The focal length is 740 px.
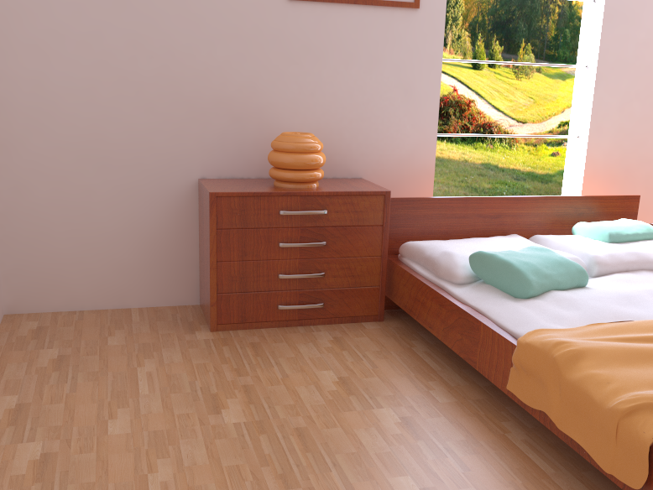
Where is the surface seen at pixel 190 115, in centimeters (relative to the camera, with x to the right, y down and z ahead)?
(-63, -59, 345)

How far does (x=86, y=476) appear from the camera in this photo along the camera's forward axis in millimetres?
2070

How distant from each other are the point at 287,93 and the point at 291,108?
73 mm

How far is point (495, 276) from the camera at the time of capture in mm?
2928

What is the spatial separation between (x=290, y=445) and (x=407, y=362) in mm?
841

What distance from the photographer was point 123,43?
10.9 feet

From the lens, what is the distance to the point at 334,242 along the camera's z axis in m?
3.35

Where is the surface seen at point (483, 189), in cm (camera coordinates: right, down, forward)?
(131, -47, 623)

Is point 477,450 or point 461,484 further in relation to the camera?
point 477,450

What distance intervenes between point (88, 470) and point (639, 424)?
1.50m

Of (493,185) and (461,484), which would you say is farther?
(493,185)

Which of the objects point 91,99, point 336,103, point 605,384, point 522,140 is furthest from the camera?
point 522,140

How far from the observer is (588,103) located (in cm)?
404

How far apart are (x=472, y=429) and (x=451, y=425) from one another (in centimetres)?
7

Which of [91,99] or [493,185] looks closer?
[91,99]

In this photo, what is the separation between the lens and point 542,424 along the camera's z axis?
7.45 ft

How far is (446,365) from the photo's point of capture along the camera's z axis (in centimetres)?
298

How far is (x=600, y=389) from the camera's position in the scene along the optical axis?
79.8 inches

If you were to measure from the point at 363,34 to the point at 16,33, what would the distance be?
1538mm

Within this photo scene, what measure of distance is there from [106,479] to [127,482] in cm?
6

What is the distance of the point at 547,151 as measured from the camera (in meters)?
6.22

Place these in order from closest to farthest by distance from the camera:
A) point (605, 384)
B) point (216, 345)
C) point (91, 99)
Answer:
point (605, 384)
point (216, 345)
point (91, 99)

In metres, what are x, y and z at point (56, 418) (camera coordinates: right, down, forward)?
(-0.88, 0.56, 2.42)
